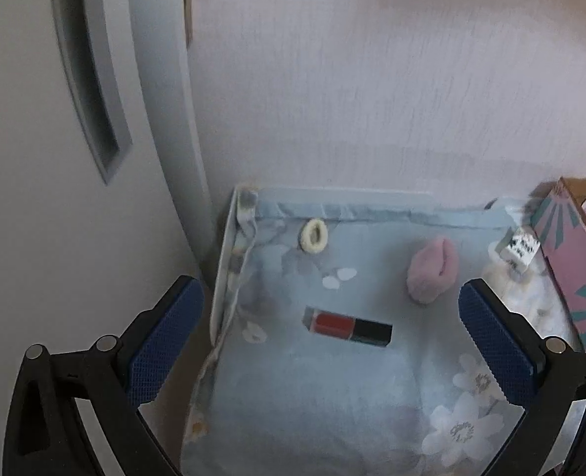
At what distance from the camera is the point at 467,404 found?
0.272 m

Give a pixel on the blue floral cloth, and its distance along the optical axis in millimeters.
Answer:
(313, 410), 282 millimeters

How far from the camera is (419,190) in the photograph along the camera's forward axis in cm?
38.2

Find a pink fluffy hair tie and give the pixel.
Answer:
(431,269)

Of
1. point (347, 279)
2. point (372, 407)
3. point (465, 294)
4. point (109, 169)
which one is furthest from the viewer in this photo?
point (347, 279)

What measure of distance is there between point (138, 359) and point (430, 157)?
1.188 feet

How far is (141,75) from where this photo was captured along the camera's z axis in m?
0.211

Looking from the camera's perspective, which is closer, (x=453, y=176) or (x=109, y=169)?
(x=109, y=169)

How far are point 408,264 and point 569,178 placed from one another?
328 millimetres

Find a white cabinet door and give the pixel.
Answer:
[36,138]

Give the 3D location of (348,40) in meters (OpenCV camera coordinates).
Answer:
(0.047, -0.181, 0.233)

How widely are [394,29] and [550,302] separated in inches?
17.25

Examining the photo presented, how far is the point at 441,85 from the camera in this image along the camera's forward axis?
25.8cm

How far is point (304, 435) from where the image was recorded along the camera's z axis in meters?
0.264

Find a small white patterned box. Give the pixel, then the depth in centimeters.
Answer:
(520, 248), 36.6 centimeters

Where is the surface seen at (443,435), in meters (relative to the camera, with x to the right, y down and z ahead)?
(0.156, 0.226, 0.252)

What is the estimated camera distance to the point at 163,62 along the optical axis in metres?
0.209

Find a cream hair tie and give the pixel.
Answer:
(315, 236)

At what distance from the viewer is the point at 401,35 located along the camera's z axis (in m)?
0.222

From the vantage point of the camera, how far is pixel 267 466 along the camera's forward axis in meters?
0.240

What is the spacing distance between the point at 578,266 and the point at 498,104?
26.9 centimetres

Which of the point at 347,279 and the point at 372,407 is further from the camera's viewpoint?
the point at 347,279
